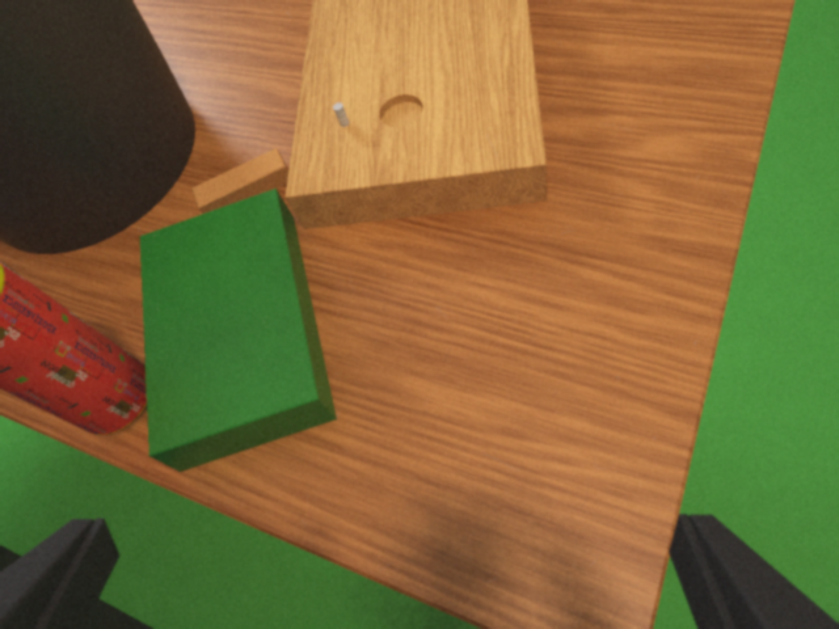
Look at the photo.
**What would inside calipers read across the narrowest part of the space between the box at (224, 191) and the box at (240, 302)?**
0.025 m

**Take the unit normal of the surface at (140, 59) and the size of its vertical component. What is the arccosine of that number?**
86 deg

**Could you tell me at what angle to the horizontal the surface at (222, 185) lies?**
0 deg

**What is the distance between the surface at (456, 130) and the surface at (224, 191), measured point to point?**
0.174 m

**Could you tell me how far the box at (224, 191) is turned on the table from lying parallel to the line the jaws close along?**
24 deg

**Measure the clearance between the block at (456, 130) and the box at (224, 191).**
0.013 m

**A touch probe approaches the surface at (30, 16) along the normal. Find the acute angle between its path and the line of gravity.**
89 deg

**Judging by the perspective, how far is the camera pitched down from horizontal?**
59 deg

